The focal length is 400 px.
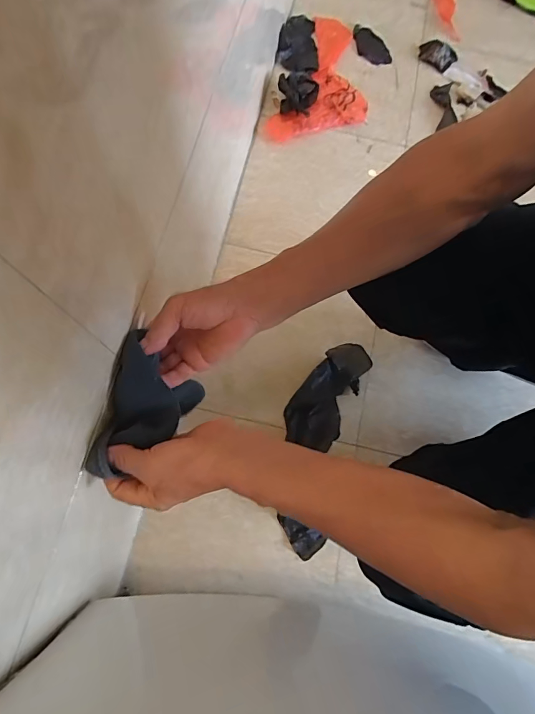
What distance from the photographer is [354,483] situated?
29.8 cm

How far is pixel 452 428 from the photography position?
0.630m

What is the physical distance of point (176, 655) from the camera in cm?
39.6

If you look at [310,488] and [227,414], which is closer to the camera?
[310,488]

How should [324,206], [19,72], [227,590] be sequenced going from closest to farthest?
[19,72], [227,590], [324,206]

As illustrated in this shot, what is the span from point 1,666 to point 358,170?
2.700ft

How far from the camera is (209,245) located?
27.56 inches

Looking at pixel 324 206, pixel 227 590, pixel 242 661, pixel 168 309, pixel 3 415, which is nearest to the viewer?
pixel 3 415

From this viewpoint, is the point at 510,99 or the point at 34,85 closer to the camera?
the point at 34,85

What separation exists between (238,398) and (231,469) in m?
0.329

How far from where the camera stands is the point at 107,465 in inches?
13.56

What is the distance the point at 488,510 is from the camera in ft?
0.937

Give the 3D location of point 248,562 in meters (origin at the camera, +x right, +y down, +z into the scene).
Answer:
(-0.028, 0.298, 0.576)

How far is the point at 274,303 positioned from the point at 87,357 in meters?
0.167

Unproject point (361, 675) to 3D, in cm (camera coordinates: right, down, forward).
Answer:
(9.0, 30.5, 37.9)

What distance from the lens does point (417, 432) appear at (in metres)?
0.629

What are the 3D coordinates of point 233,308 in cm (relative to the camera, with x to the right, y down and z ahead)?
(-3.2, -4.5, 36.7)

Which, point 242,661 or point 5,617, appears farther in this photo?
point 242,661

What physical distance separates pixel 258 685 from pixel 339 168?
30.68 inches

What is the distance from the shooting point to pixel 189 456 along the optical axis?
31.4cm

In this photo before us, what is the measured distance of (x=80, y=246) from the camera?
0.259 m

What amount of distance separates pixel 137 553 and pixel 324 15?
43.67 inches

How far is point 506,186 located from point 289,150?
0.549 meters
